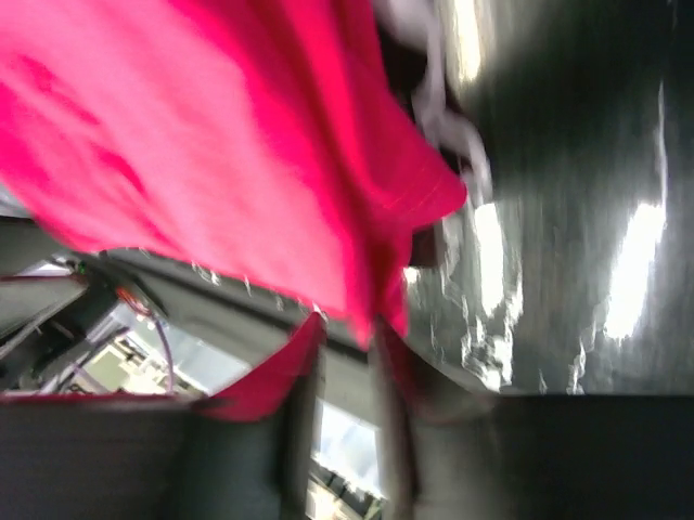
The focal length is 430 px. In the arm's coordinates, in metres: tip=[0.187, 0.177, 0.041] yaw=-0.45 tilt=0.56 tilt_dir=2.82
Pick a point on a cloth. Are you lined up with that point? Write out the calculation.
Cloth: pixel (225, 135)
Going straight down, the gripper lands at: (397, 248)
Gap right in the image ≈ -0.044 m
Gap up in the image ≈ 0.057 m
Image right, in the arm's axes = (cos(yaw), sin(yaw)) = (cos(-0.45), sin(-0.45)) = (0.900, -0.435)
Image up, in the arm's axes = (-sin(yaw), cos(yaw)) = (0.435, 0.900)
Move = gap right × image right + gap up × image up = -0.044 × (0.900, -0.435) + 0.057 × (0.435, 0.900) = (-0.015, 0.070) m
Goal = tip + move = (0.187, 0.177) + (-0.015, 0.070) = (0.172, 0.247) m
Distance to move = √((-0.015)² + 0.070²) = 0.072 m
Lined up (within 0.02 m)? 0.072 ≥ 0.02, so no
